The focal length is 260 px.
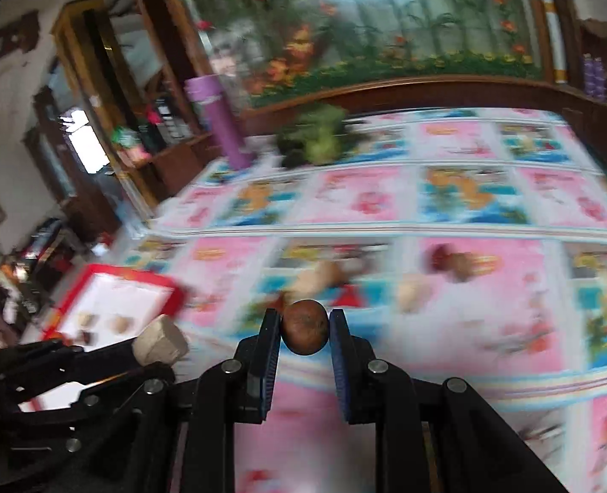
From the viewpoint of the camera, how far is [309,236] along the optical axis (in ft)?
0.91

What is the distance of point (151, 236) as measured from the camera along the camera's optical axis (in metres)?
0.41

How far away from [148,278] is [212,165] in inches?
14.61

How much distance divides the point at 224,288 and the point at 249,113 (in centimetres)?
129.8

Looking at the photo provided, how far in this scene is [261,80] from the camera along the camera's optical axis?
1177 millimetres

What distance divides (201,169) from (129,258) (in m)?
1.21

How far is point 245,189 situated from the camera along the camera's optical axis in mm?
432

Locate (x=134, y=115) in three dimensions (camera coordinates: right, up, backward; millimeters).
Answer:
(-1396, 1086, -1633)

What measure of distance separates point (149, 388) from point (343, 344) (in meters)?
0.07

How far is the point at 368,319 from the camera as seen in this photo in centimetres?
18.3

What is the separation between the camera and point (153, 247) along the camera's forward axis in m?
0.39

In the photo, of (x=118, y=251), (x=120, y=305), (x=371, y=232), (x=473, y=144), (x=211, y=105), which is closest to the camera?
(x=371, y=232)

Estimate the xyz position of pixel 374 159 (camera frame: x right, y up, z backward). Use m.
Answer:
(0.107, 0.132, -0.370)

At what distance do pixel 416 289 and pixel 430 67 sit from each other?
119.5 centimetres

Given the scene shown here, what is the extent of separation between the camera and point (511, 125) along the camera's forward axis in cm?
31.1

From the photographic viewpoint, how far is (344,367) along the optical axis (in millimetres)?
79

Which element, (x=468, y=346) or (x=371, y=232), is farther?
(x=371, y=232)

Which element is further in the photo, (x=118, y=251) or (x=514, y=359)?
(x=118, y=251)

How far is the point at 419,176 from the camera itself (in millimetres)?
299

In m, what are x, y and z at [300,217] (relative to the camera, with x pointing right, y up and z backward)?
(-0.004, 0.035, -0.310)

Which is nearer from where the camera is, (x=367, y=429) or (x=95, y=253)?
(x=367, y=429)

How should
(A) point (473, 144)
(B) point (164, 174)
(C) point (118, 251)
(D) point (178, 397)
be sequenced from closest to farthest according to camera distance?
(D) point (178, 397) < (A) point (473, 144) < (B) point (164, 174) < (C) point (118, 251)

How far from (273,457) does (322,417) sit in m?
0.04
